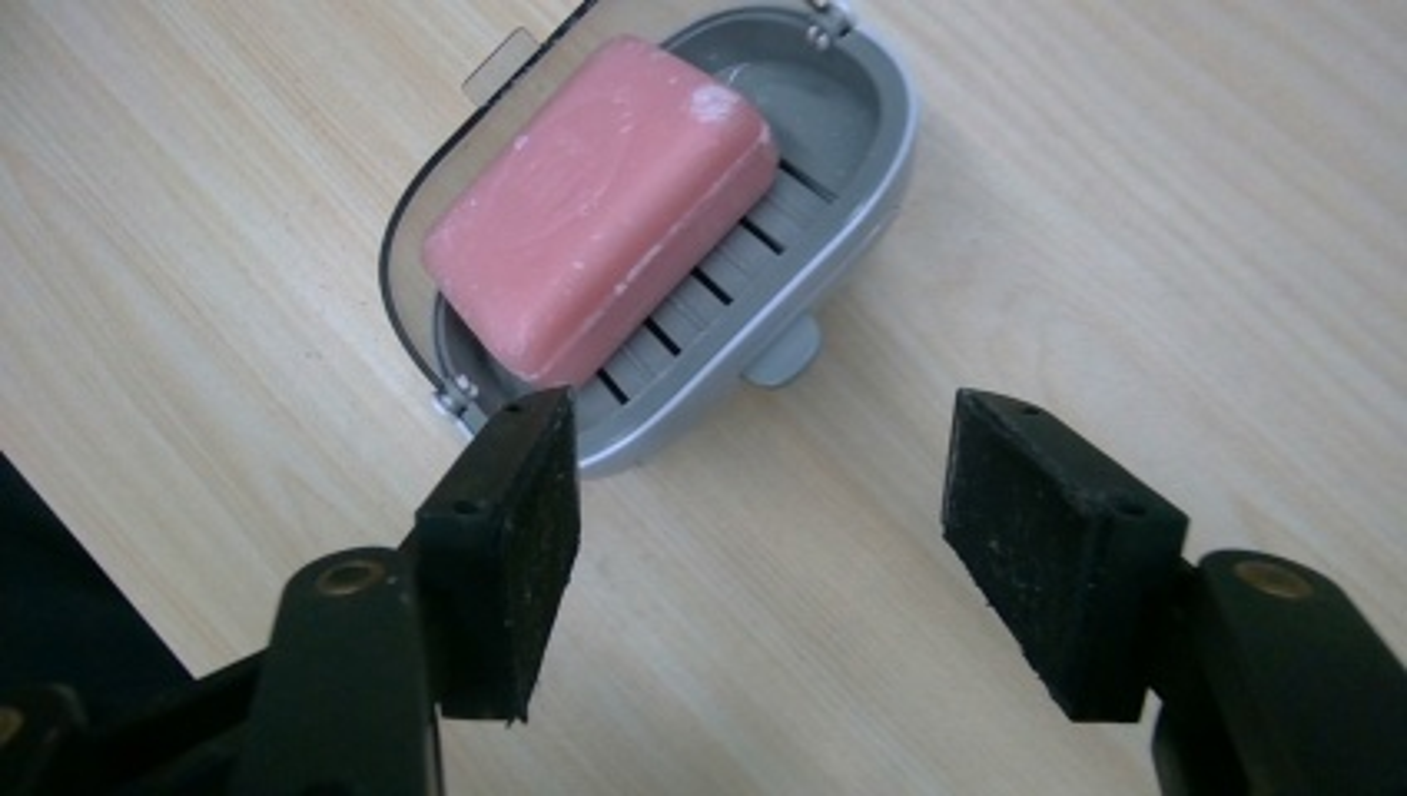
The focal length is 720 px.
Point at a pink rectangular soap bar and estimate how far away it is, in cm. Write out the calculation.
Pixel: (632, 174)
Edges: (478, 335), (715, 84)
Size in pixels = √((715 − 478)² + (335 − 84)²) = 345 px
True size ≈ 7.9 cm
Depth = focal length × true size / size in pixels = 720 × 7.9 / 345 = 16.5 cm
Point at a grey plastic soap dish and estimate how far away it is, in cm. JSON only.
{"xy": [731, 333], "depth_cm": 16.3}
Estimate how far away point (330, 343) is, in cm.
22.6
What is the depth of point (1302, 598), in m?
0.062
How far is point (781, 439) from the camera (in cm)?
20.7
